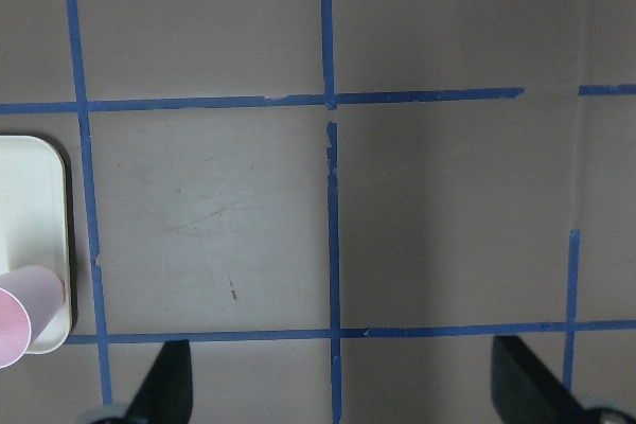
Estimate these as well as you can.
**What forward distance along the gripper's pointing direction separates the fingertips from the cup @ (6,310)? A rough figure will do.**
Looks like 31cm.

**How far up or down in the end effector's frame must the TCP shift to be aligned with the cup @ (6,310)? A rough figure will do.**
It's 11cm down.

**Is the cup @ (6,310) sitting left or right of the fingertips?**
Should be left.

